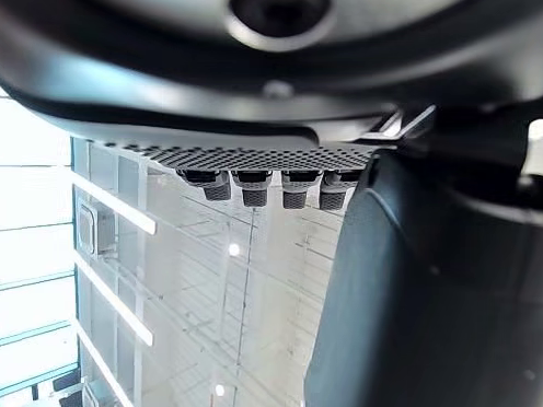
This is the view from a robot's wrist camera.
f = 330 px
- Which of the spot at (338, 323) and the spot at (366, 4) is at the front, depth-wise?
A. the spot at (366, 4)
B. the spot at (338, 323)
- A
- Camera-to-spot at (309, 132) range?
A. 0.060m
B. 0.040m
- A
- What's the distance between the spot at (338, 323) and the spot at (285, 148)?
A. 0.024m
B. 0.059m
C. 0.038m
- C
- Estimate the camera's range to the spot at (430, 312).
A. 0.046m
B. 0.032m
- A
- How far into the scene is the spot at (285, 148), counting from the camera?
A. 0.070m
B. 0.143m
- A
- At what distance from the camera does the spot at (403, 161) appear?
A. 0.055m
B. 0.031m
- A
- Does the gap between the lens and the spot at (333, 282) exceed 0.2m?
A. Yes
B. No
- B
